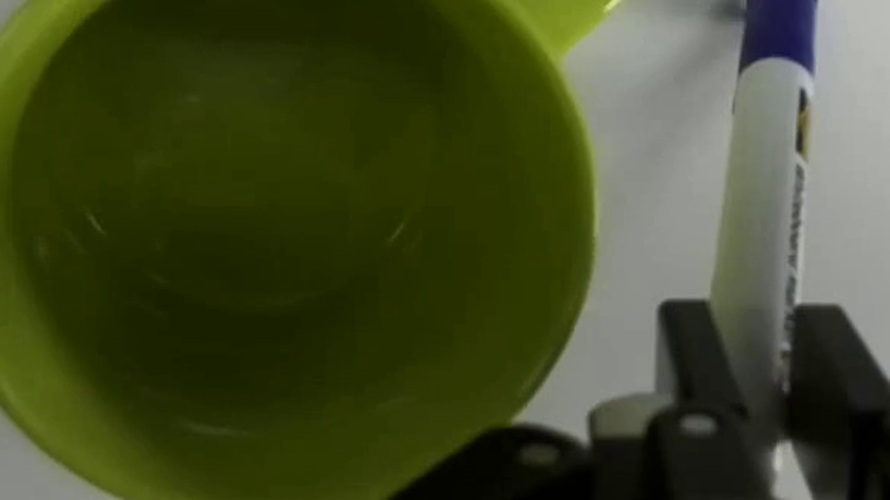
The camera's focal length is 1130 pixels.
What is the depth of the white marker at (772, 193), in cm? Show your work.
Physical size ≈ 1.3 cm
Edge pixels: (725, 188), (804, 197)
Apparent size = √((804 − 725)² + (197 − 188)²) = 80 px
Distance = focal length × physical size / apparent size = 1130 × 1.3 / 80 = 18.4 cm
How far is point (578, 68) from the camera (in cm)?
24.7
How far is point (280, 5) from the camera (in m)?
0.210
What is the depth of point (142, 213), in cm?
21.4
